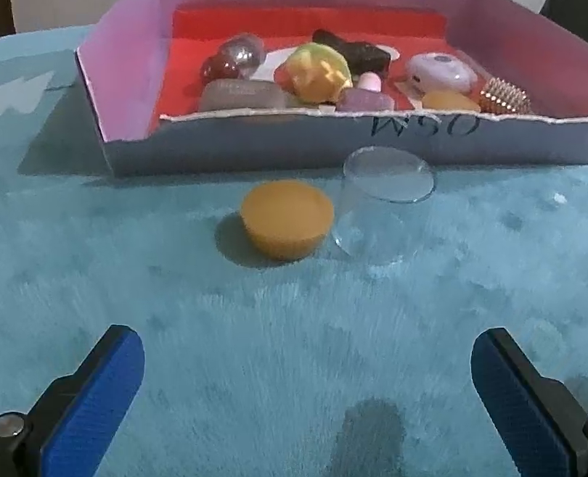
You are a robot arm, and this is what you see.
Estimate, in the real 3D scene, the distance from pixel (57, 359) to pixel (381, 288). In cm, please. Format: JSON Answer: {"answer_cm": 12.4}
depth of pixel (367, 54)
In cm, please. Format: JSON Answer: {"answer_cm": 30.6}
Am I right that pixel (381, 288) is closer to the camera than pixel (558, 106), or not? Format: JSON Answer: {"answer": true}
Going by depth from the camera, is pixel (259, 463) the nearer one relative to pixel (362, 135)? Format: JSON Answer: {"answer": true}
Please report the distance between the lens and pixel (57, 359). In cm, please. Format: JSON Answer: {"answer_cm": 13.8}
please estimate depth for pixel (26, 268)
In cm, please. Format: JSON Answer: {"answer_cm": 16.6}
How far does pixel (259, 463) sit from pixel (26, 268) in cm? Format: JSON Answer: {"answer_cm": 12.4}
